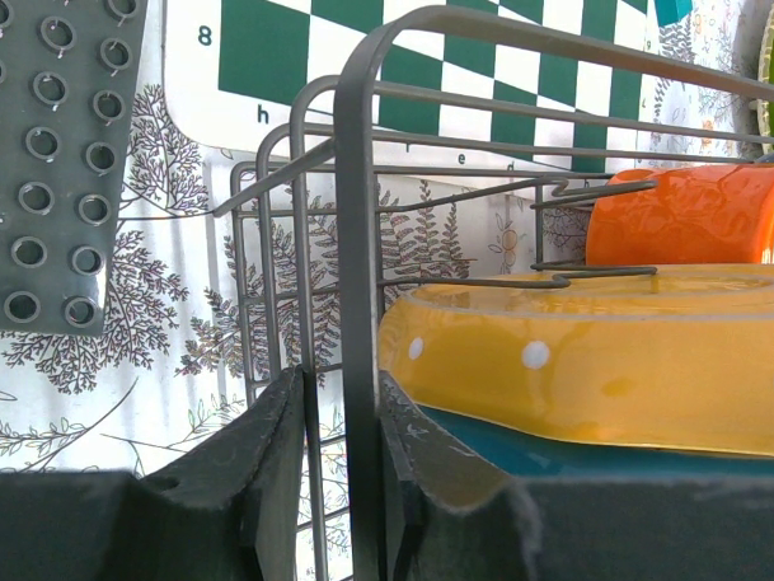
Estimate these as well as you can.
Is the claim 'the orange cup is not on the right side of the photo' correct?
no
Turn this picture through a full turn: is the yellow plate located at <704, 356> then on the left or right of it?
right
